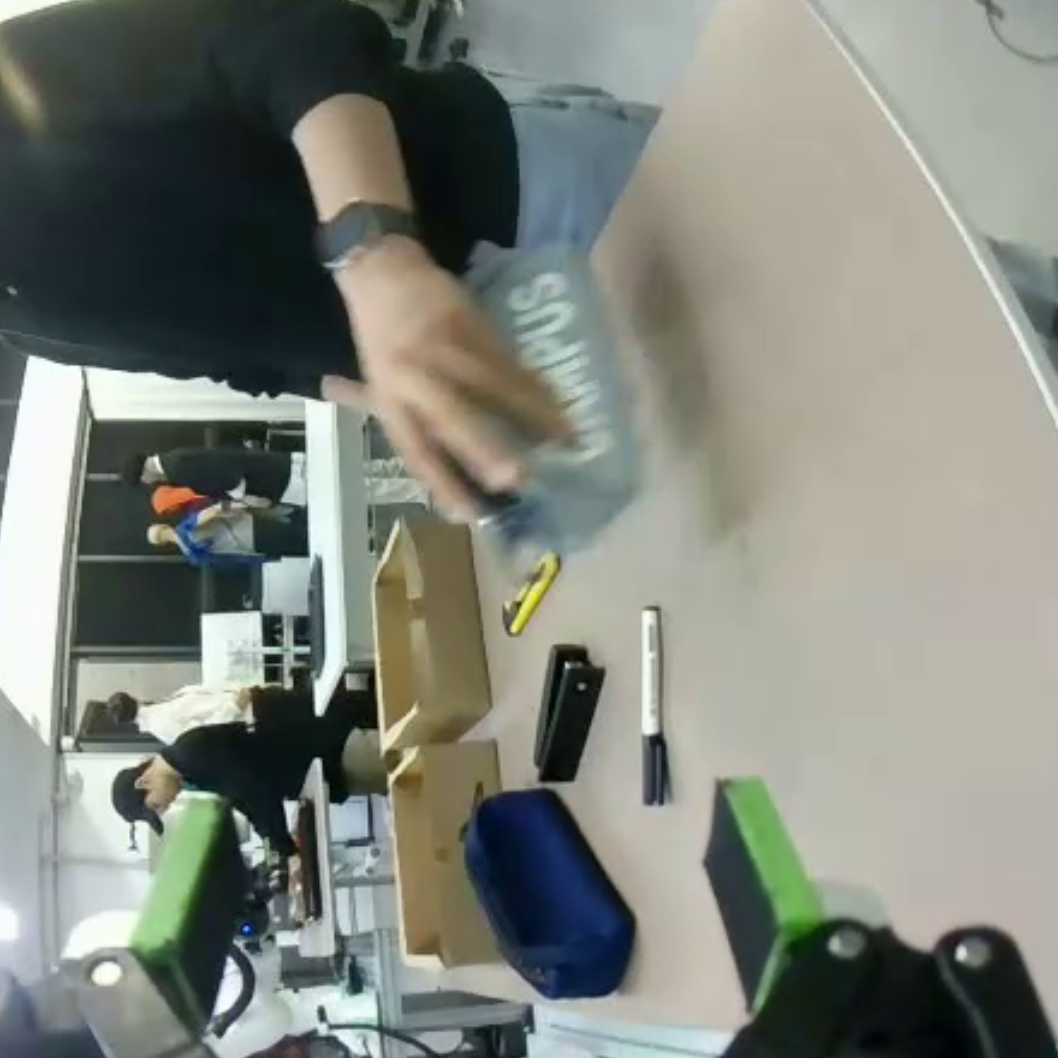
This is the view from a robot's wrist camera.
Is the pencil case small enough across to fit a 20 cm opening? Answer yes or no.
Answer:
Yes.
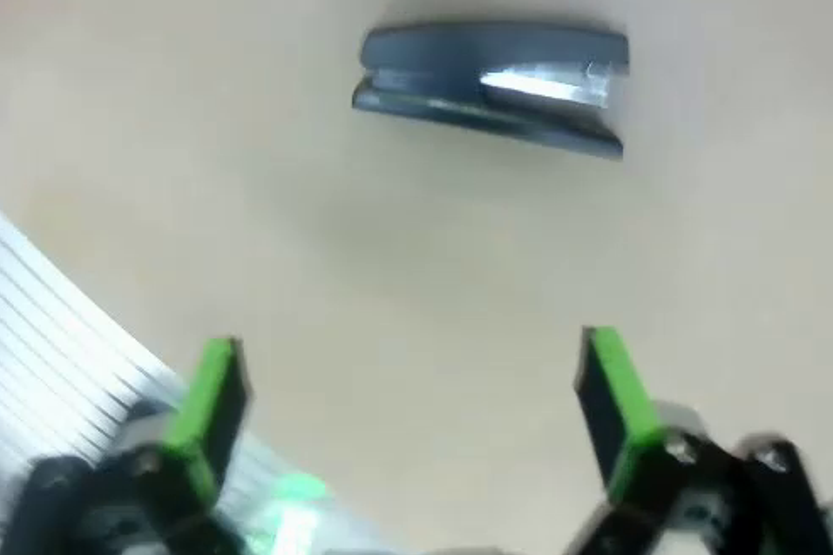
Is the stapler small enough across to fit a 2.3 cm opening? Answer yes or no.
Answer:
No.
